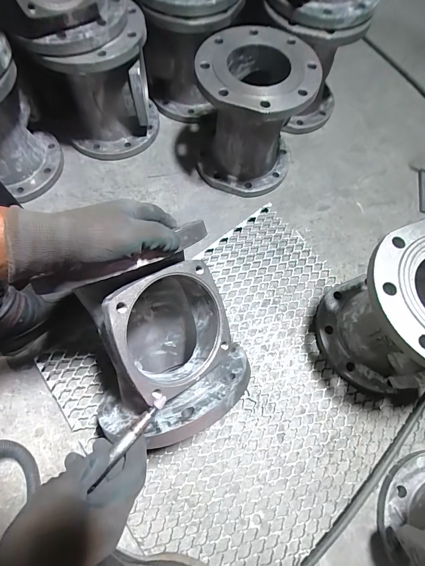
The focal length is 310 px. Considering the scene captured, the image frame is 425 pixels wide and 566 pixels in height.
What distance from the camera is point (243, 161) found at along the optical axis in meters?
0.734

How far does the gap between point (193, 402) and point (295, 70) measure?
2.027 feet

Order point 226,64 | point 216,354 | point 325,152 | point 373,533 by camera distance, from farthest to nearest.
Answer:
point 325,152
point 226,64
point 373,533
point 216,354

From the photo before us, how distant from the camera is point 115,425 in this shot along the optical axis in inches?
16.86

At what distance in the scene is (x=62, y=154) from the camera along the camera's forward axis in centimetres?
79.6

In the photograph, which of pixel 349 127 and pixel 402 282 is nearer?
pixel 402 282

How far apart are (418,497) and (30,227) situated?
701 mm

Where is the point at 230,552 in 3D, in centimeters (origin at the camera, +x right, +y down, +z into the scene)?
(2.9, 44.4, 51.0)

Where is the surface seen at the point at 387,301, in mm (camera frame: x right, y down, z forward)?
(238, 25, 423)

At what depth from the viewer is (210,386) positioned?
0.441m

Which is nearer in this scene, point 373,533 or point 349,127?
point 373,533

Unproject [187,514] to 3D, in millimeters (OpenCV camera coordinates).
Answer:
(-43, 395, 530)

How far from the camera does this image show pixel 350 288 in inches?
26.41

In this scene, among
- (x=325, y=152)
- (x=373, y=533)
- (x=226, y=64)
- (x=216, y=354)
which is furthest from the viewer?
(x=325, y=152)

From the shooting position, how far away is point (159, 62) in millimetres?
719

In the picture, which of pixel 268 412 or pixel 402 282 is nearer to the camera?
pixel 402 282

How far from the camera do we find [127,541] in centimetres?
51.6

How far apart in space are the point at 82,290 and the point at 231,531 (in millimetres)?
474

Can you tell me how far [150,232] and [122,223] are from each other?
2.9cm

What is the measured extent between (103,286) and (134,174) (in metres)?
0.529

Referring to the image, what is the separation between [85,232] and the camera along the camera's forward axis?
289mm

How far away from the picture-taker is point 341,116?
88.8cm

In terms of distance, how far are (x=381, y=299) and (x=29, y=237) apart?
426mm
